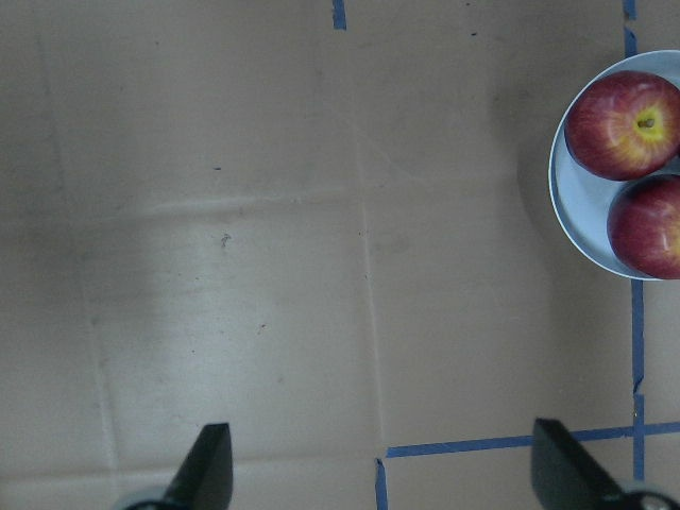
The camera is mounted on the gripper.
Prompt: Would the apple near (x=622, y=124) mostly fit inside a crop of the image's right half?
(a) yes
(b) no
Response: a

Prompt: In photo terms, if a rope tied to the plate near (x=581, y=196) is pulled rightwards, does the plate near (x=581, y=196) move toward the centre or away from the centre?
(a) away from the centre
(b) toward the centre
Response: a

Prompt: Imagine arms parked at each side of the frame. Which arm, right or left, would need to stretch less to reach the apple?
(a) left
(b) right
Response: b

